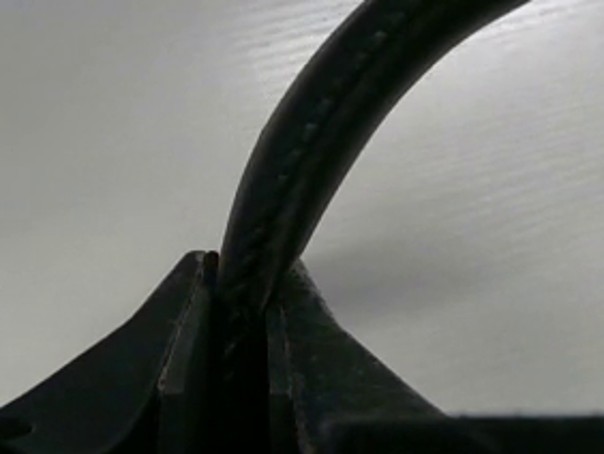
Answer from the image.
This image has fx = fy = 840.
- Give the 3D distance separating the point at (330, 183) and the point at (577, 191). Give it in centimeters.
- 24.2 cm
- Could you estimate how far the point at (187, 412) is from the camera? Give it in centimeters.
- 9.5 cm
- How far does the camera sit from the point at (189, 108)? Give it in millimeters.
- 332 mm
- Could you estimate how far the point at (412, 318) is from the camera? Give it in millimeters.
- 334 mm
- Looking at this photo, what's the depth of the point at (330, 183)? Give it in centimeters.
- 12.2 cm
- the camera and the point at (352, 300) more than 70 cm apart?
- nope
